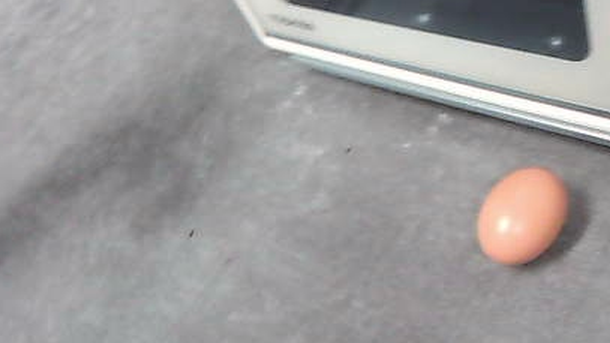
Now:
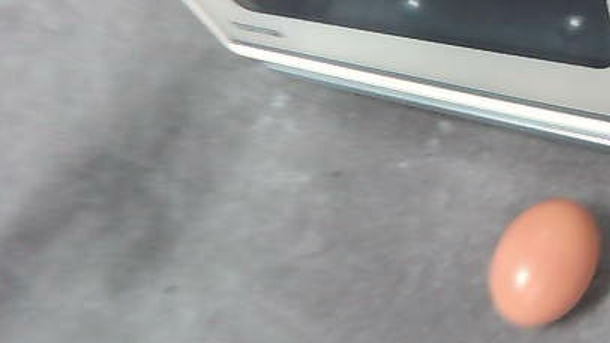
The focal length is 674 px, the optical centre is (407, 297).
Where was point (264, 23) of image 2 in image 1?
[300, 16]
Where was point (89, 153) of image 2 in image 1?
[120, 121]
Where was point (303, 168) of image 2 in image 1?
[319, 143]
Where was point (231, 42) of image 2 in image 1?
[266, 36]
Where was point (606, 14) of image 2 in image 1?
[582, 17]
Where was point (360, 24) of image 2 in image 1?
[386, 21]
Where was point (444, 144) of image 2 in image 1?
[442, 131]
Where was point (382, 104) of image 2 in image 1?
[392, 97]
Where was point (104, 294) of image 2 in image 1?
[127, 236]
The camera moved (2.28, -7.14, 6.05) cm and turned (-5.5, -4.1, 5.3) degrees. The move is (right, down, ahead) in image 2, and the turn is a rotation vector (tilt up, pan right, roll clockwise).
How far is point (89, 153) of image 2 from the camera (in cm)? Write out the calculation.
Same point in image 1: (120, 121)
Lens distortion: small
Without the rotation = (120, 121) rotated by (5.5, 4.1, -5.3) degrees = (150, 82)
Parallax in y = 82 - 153 = -71 px
Pixels from centre = 82 - 297 = -215 px
Depth = (focal length · move down - pixels from centre · move ahead) / parallax = (674 · (-7.14) - (-215) · 6.05) / (-71) = (-4812.36 - (-1300.75)) / (-71) = -3511.61 / (-71) = 49.5 cm
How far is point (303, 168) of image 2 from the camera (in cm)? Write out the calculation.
Same point in image 1: (319, 143)
Lens distortion: small
Without the rotation = (319, 143) rotated by (5.5, 4.1, -5.3) degrees = (349, 82)
Parallax in y = 82 - 168 = -86 px
Pixels from centre = 82 - 297 = -215 px
Depth = (focal length · move down - pixels from centre · move ahead) / parallax = (674 · (-7.14) - (-215) · 6.05) / (-86) = (-4812.36 - (-1300.75)) / (-86) = -3511.61 / (-86) = 40.8 cm
